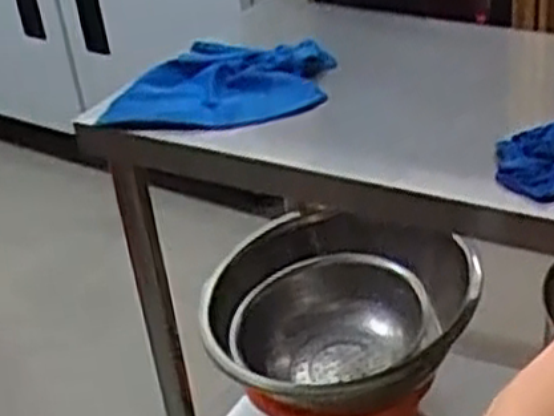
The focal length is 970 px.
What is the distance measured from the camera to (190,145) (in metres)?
1.223

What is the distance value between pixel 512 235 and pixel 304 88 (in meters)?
0.404

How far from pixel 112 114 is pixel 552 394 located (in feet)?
3.259

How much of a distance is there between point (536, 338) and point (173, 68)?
810 millimetres

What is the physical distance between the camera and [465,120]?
1644mm

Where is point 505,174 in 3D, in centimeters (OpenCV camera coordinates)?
(25.8, -3.8, 107.8)

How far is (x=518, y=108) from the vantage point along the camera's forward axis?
1737mm

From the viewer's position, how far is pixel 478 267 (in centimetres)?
158.0

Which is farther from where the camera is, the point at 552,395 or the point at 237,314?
the point at 237,314

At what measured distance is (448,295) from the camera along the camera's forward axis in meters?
1.598

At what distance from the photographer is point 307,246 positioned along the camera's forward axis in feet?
5.584

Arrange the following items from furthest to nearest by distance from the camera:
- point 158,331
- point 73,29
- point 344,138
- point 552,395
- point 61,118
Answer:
point 61,118, point 73,29, point 158,331, point 344,138, point 552,395

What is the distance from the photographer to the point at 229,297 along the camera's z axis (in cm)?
167.0

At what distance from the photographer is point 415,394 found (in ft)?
5.154

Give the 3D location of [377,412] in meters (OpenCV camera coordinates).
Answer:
(0.162, 0.329, 1.545)

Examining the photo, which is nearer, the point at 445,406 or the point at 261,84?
the point at 261,84

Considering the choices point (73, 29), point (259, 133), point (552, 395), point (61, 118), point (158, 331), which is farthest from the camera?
point (61, 118)

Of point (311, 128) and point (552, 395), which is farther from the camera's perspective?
point (311, 128)

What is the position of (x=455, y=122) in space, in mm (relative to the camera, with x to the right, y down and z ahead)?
(302, -145, 1630)

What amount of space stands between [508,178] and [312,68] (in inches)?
15.98

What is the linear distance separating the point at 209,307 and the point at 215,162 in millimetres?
495

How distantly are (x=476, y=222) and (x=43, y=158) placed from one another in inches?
75.66

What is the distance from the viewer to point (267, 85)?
132.5 cm
